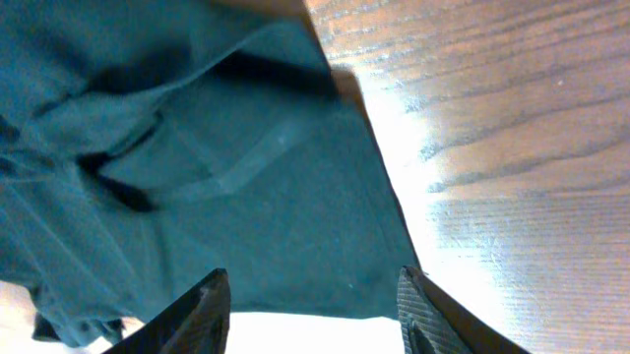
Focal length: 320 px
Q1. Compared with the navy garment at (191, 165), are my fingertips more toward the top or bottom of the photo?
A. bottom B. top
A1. A

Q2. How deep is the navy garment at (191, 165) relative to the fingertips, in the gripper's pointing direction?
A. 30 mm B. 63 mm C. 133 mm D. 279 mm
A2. C

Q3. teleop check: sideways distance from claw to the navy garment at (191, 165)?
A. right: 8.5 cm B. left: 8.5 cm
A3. B

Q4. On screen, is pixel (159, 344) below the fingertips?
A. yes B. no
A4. A

